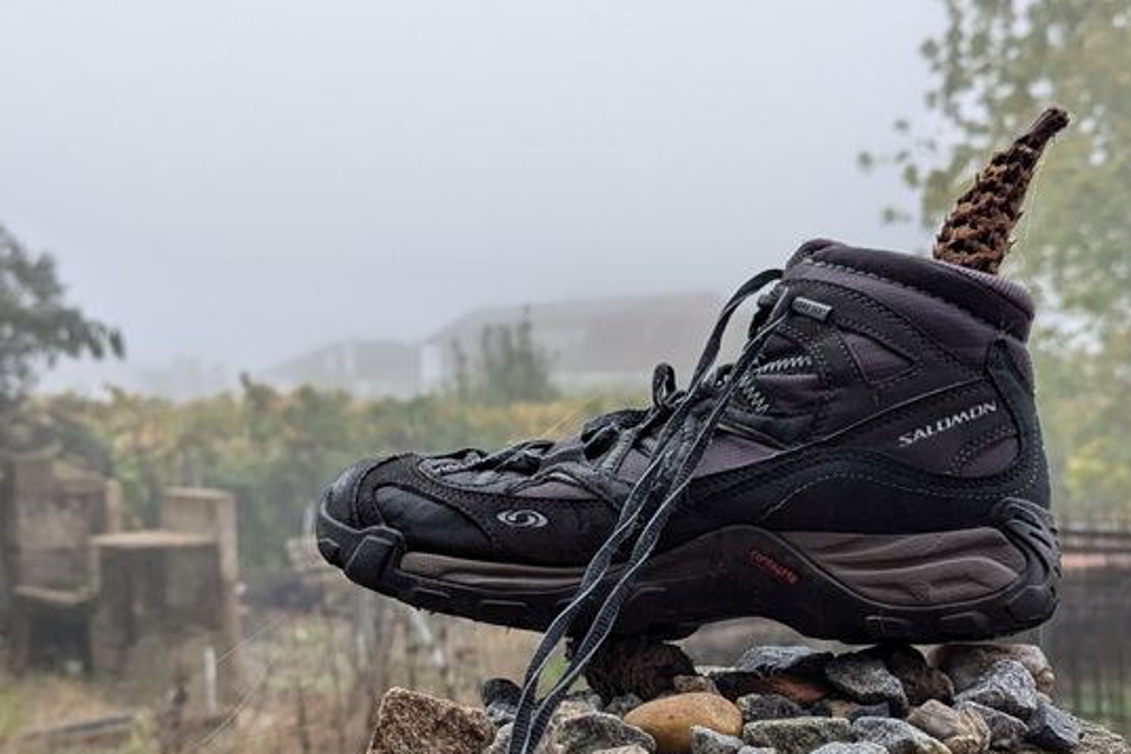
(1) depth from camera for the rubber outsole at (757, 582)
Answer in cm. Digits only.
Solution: 68.9
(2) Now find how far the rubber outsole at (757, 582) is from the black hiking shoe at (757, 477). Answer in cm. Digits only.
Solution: 4.3
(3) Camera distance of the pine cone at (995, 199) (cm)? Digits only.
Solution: 74.7
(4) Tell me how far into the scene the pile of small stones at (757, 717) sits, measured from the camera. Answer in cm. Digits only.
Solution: 69.5
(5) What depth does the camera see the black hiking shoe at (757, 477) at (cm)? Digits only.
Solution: 67.8
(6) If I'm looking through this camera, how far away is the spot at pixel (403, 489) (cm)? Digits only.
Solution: 68.9
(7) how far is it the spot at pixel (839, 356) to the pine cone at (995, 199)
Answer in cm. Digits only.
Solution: 12.1
